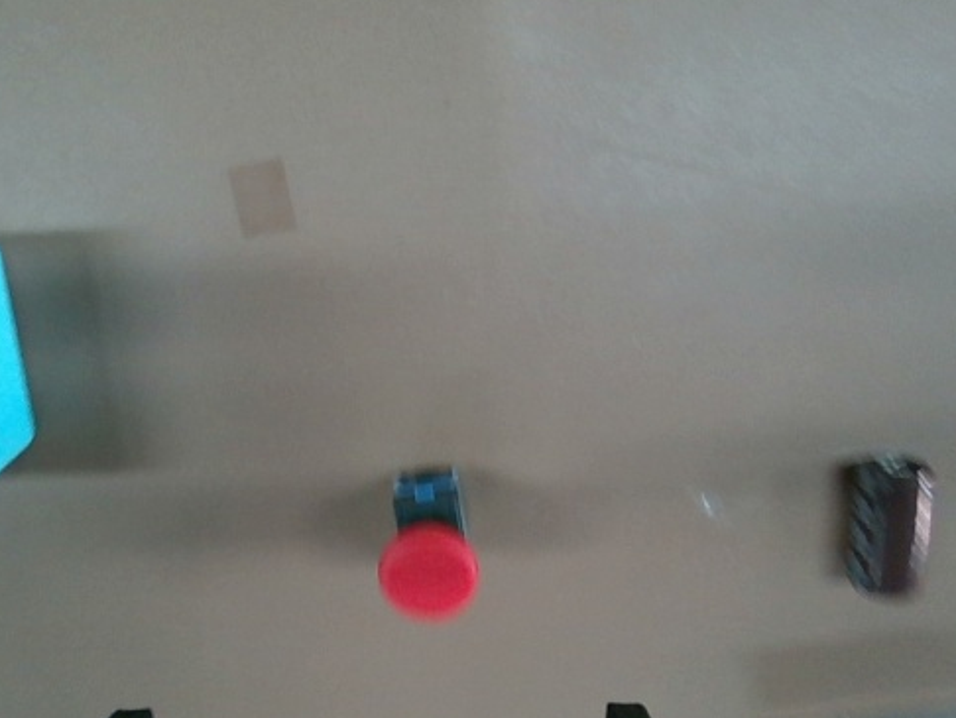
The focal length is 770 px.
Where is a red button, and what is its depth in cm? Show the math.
Position in the image: (429, 565)
Edges: (395, 538), (465, 608)
Span in the image = sqrt((465 - 395)^2 + (608 - 538)^2) = 99 px
Real span ≈ 3.8 cm
Distance = focal length * real span / span in the image = 770 * 3.8 / 99 = 29.6 cm
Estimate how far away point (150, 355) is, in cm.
34.0
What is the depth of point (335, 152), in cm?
31.4
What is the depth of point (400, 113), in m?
0.310
